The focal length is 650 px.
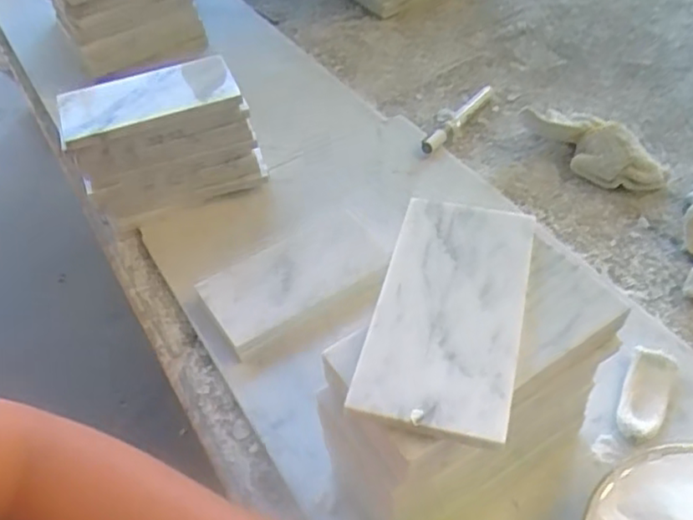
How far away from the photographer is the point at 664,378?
1.502 feet

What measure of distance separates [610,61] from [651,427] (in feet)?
1.579

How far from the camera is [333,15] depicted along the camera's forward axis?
0.853 meters

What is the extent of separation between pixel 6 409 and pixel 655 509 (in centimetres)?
34.3

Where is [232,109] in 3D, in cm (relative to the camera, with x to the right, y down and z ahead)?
(-9.7, -12.9, 55.5)

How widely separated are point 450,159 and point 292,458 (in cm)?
33.8

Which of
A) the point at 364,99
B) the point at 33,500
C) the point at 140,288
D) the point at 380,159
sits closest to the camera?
the point at 33,500

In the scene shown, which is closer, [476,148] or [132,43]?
[476,148]

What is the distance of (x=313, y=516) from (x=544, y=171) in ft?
1.303

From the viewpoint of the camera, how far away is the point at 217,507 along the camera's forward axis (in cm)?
30.5

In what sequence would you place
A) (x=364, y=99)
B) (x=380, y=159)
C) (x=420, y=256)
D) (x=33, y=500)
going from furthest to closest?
(x=364, y=99) → (x=380, y=159) → (x=420, y=256) → (x=33, y=500)

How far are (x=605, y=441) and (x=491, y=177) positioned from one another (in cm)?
28.9

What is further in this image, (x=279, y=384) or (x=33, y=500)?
(x=279, y=384)

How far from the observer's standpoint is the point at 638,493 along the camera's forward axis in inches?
14.77

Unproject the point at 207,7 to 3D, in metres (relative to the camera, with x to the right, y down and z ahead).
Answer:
(-0.173, -0.314, 0.812)

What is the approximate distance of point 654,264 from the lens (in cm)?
55.0

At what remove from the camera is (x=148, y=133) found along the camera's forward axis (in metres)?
0.532

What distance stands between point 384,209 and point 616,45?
0.413 m

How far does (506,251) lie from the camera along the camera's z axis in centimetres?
37.8

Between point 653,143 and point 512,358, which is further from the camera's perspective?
point 653,143

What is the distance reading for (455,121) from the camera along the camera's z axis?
67.1 cm

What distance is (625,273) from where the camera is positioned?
54.5 cm

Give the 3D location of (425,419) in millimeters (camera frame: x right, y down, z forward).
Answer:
(37, 75, 306)
